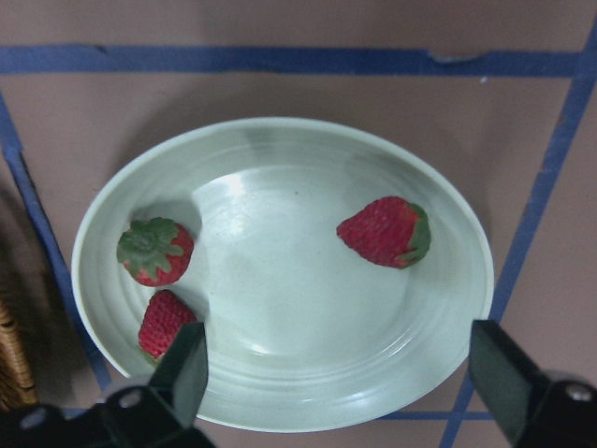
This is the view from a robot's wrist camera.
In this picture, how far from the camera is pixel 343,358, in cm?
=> 25.5 cm
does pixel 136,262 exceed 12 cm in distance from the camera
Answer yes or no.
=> Yes
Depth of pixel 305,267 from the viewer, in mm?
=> 218 mm
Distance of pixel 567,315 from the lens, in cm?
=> 24.7 cm
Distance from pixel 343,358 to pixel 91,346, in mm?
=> 151 mm
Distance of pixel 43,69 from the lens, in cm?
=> 17.0 cm
